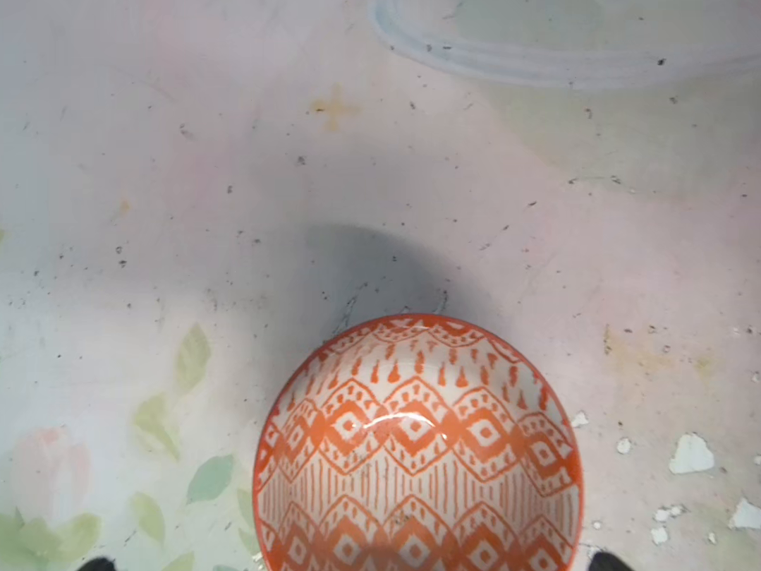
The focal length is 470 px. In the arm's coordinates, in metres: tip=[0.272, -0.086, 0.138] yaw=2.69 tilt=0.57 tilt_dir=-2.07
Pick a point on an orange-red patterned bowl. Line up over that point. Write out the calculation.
Orange-red patterned bowl: pixel (418, 461)
Spot straight below the gripper: (342, 452)
Error right in the picture ≈ 0.031 m
Error up in the picture ≈ -0.005 m
Picture right, in the arm's axes = (cos(yaw), sin(yaw)) = (cos(2.69), sin(2.69)) = (-0.900, 0.436)
Picture up, in the arm's axes = (-sin(yaw), cos(yaw)) = (-0.436, -0.900)
Move = error right × picture right + error up × picture up = 0.031 × (-0.900, 0.436) + (-0.005) × (-0.436, -0.900) = (-0.026, 0.018) m
Target = tip + move = (0.272, -0.086) + (-0.026, 0.018) = (0.246, -0.068) m
Length of the move = √((-0.026)² + 0.018²) = 0.032 m
Lined up before moving (within 0.02 m)? 0.032 ≥ 0.02, so no
